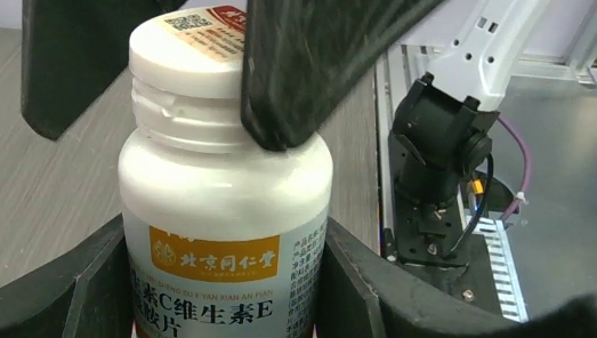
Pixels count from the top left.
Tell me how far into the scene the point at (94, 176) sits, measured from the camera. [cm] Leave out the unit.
56.9
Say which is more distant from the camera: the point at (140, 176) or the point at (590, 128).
point at (590, 128)
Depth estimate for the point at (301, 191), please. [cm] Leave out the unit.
10.1
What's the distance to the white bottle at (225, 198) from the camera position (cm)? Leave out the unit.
9.4
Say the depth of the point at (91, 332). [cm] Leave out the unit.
9.1
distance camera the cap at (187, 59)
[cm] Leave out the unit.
8.5
